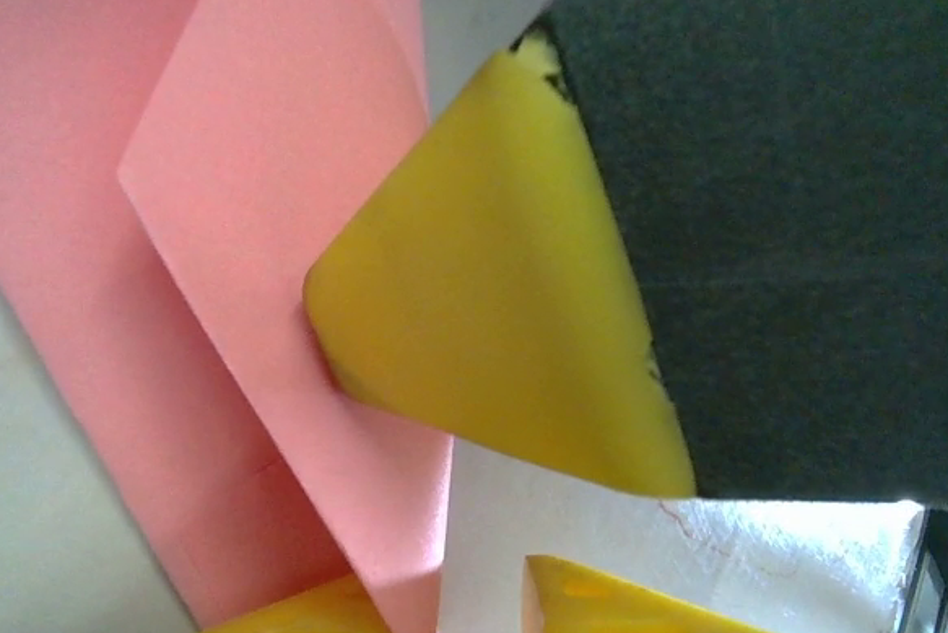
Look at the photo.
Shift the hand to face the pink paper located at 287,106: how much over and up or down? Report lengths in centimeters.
I'd say 2.6 centimetres left and 6.4 centimetres up.
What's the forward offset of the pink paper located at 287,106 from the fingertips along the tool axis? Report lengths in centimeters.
The pink paper located at 287,106: 2.6 centimetres.
